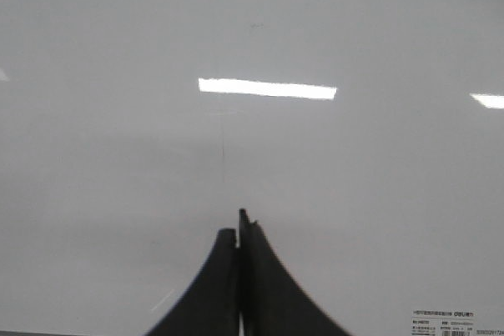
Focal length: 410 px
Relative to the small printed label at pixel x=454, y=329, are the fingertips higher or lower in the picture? In the picture, the fingertips appear higher than the small printed label at pixel x=454, y=329.
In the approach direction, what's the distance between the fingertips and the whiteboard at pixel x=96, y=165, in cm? Something like 18.5 cm.
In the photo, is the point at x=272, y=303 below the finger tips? Yes.
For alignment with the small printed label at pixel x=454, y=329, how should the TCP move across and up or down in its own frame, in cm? Shift 16.9 cm right and 17.8 cm down.
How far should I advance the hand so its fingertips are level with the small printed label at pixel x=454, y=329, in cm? The small printed label at pixel x=454, y=329: 15.7 cm.
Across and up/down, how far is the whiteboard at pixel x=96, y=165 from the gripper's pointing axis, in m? Move 0.108 m left and 0.051 m down.
